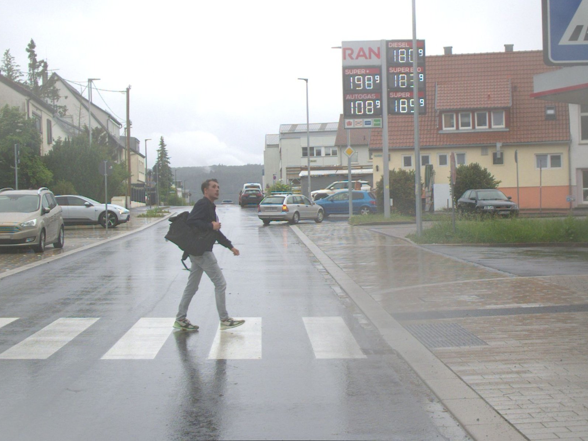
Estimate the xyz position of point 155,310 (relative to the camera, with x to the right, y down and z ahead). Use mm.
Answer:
(-1814, 1174, 16471)

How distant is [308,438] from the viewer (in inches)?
323

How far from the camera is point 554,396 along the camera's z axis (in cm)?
887

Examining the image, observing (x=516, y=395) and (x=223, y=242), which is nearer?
(x=516, y=395)

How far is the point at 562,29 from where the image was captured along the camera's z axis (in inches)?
335

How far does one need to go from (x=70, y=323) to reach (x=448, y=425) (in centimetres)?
740

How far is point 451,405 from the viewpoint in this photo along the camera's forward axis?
909 centimetres

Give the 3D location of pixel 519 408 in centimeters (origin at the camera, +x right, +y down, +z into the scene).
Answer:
(156, 129, 874)

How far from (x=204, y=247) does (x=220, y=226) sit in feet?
1.14

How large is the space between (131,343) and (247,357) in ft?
5.67

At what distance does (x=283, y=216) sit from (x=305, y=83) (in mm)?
49705

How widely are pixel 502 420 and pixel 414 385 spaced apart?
1.66 meters

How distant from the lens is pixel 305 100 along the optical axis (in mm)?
8673

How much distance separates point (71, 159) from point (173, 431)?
209ft

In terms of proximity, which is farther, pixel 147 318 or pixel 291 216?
pixel 291 216

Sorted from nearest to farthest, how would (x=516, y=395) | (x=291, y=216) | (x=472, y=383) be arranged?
(x=516, y=395), (x=472, y=383), (x=291, y=216)

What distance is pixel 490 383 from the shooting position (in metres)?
9.88

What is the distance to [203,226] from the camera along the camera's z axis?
1401 centimetres

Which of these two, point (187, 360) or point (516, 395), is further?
point (187, 360)

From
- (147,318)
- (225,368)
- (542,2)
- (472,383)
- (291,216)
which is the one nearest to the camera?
(542,2)

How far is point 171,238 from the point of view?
45.9 feet

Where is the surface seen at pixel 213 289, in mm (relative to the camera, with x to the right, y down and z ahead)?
(-899, 768, 14094)

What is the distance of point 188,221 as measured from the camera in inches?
550
